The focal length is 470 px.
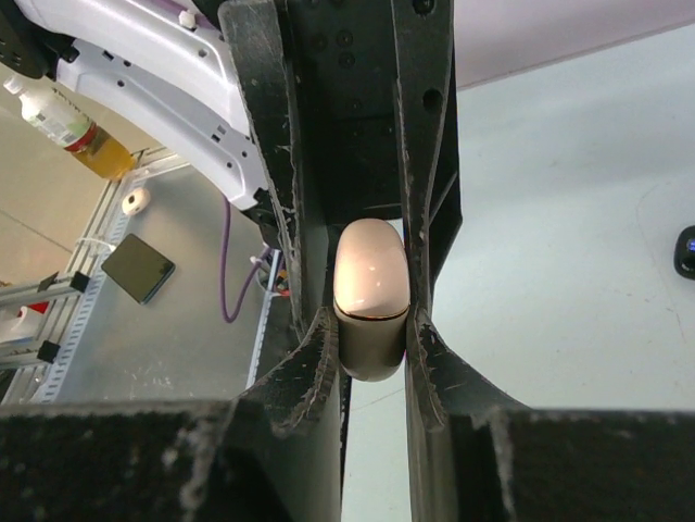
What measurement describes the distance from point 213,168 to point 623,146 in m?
0.433

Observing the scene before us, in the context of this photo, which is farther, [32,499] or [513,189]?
[513,189]

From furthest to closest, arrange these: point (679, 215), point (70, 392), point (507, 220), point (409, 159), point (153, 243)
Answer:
point (153, 243) > point (70, 392) > point (507, 220) > point (679, 215) > point (409, 159)

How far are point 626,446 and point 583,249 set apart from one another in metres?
0.473

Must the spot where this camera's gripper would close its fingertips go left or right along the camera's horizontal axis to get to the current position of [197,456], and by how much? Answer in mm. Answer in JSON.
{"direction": "left", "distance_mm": 20}

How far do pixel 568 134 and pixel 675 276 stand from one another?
0.700 ft

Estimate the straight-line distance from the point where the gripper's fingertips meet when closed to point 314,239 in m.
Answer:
0.046

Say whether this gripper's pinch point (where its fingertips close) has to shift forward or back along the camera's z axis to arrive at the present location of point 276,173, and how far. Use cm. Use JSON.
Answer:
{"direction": "forward", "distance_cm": 1.9}

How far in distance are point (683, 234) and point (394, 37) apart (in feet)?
1.218

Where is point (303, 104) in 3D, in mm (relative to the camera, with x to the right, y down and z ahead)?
(-17, -61, 185)

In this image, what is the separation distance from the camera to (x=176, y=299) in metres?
0.684

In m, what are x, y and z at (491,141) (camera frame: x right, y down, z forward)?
(0.182, -0.150, 0.578)

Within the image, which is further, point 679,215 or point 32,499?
point 679,215

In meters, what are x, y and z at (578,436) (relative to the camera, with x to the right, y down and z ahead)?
(0.016, 0.012, 0.032)

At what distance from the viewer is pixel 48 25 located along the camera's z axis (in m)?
0.350

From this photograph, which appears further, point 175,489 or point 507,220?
point 507,220

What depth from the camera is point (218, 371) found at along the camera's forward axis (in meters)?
0.579

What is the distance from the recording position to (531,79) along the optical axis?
1.976ft

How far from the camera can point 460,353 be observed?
1.489 ft

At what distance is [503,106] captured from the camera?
1.972 feet

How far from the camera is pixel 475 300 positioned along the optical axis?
1.560 feet

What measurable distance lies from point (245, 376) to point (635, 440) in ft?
1.822

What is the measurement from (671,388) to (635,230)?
0.156m

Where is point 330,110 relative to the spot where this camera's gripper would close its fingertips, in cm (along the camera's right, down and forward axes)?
(-1.7, -8.0, 4.4)

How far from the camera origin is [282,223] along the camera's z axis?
6.60 inches

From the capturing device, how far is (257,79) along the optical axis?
16.9cm

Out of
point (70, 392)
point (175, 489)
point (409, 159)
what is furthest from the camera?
point (70, 392)
